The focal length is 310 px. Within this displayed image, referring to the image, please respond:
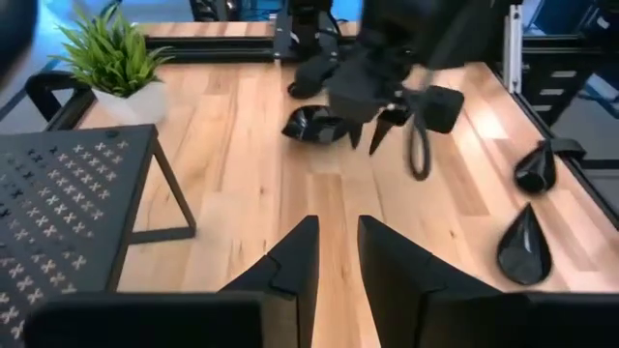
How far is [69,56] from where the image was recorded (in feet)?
1.292

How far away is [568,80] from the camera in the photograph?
651 millimetres

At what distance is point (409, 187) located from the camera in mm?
409

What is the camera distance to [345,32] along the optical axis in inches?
27.16

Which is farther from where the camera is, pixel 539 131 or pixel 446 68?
pixel 539 131

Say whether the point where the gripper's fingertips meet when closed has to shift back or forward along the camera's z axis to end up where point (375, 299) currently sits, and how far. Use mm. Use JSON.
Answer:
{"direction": "back", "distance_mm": 24}

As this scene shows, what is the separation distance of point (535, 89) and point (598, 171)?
1335 millimetres

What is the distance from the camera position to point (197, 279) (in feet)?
1.061

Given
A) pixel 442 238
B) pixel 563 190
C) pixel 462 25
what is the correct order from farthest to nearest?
pixel 563 190 → pixel 442 238 → pixel 462 25

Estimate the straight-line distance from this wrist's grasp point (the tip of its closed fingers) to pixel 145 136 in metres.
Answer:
0.198

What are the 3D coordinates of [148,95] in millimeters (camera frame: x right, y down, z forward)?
(-231, -116, 441)

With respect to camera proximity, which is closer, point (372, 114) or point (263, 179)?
point (372, 114)

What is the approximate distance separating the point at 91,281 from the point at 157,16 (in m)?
2.993

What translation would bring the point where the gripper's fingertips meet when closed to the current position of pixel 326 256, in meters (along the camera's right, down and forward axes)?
(0.006, 0.068, 0.233)

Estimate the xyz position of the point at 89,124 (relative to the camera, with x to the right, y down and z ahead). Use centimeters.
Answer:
(-34.8, -8.3, 48.6)

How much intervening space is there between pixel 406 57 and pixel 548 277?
0.897 ft

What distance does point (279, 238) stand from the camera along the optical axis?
14.05 inches

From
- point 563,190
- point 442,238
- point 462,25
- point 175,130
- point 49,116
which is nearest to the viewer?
point 462,25

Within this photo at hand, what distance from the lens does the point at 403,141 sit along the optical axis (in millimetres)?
468

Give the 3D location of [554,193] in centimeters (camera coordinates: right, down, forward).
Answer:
(31.7, 2.2, 40.3)

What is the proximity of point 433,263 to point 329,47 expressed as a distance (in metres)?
0.591

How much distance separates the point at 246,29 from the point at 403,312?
744mm

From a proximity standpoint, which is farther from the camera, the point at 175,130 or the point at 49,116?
the point at 49,116

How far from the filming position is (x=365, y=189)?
405mm

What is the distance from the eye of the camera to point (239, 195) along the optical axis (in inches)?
15.64

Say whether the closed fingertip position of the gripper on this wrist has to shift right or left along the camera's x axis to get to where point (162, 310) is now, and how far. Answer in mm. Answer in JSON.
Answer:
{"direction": "left", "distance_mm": 27}

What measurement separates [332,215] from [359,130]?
0.113m
